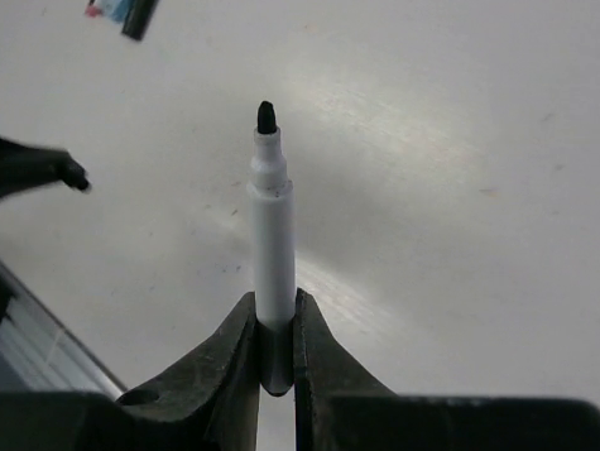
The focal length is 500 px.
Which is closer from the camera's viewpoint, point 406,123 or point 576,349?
point 576,349

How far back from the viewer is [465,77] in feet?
1.221

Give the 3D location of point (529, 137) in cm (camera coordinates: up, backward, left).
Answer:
(6.2, -34.8, -16.0)

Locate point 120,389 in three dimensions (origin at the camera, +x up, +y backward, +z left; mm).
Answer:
(-174, -517, 190)

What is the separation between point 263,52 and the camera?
45.9 centimetres

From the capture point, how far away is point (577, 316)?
32.7 centimetres

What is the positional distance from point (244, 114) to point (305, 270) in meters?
0.158

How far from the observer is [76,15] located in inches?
23.16

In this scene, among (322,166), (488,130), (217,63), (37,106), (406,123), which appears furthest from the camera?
(37,106)

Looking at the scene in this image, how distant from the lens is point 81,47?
580 millimetres

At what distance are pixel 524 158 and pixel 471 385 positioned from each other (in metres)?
0.166

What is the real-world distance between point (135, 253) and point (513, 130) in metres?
0.376

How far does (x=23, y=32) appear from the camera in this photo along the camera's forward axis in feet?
2.088

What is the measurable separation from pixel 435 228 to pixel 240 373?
0.312m

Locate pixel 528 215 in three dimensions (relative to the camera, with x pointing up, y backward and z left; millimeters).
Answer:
(7, -345, -159)

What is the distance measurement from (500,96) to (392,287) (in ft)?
0.527

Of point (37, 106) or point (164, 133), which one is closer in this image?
point (164, 133)

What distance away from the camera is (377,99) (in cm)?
40.4

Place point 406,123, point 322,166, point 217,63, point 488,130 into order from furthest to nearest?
point 217,63, point 322,166, point 406,123, point 488,130

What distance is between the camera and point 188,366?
88mm

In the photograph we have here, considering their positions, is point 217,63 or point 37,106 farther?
point 37,106

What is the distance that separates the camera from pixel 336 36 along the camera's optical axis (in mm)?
424

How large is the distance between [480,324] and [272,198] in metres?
0.304
